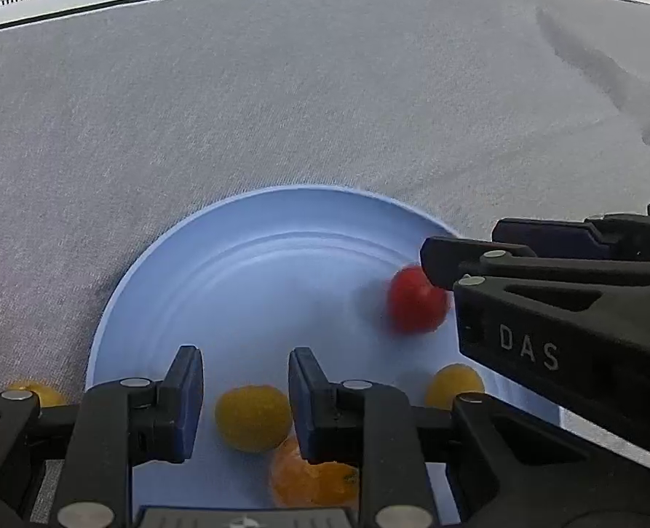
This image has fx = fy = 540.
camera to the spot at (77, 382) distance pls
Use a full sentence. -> The camera is separated from the spot at (77, 382) by 0.201 meters.
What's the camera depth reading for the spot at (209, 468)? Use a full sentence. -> The spot at (209, 468) is at a depth of 0.196 meters.
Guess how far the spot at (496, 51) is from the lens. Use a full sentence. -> From the viewpoint of this photo, the spot at (496, 51) is 0.411 meters away.
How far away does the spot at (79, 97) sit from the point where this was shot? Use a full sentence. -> The distance between the lens and the spot at (79, 97) is 0.275 meters.
